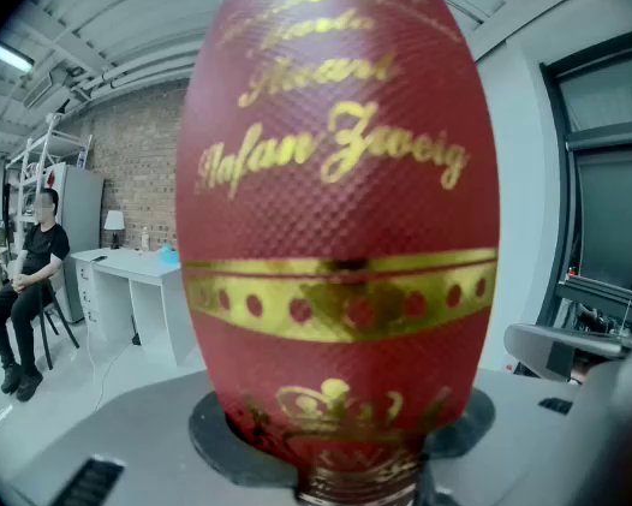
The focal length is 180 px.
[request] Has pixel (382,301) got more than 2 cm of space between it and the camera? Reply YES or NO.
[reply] YES.
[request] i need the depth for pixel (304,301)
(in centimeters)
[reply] Approximately 4.4 cm.
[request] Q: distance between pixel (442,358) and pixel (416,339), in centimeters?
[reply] Approximately 1.5 cm.
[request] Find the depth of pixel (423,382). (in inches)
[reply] Approximately 1.7 in.
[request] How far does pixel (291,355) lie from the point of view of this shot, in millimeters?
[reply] Approximately 47 mm.
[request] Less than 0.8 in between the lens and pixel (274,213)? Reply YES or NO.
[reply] NO.
